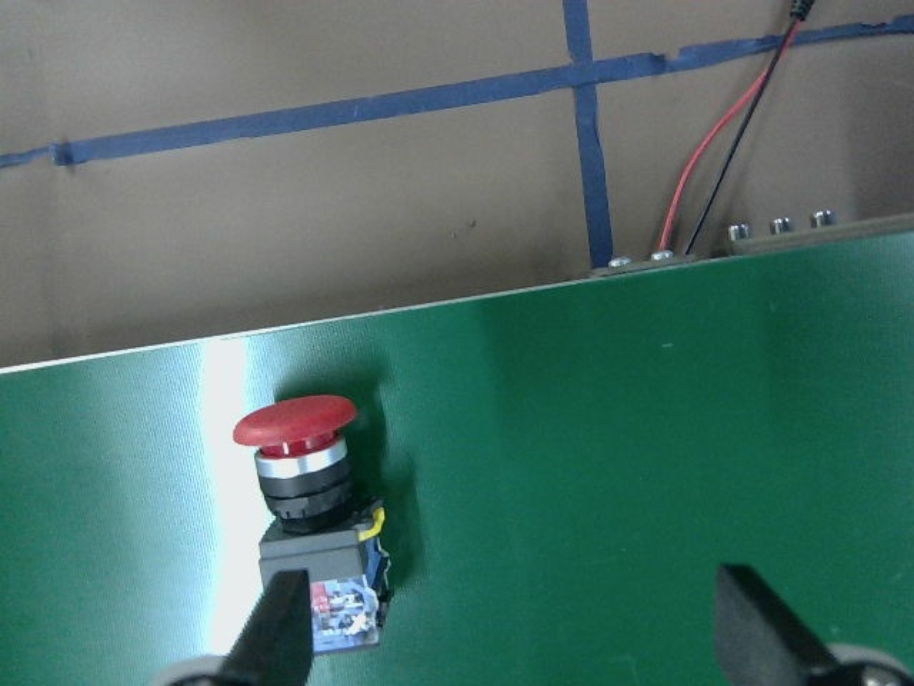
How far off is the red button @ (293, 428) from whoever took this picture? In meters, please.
Roughly 0.208 meters.
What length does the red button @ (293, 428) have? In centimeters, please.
3.9 centimeters or so.
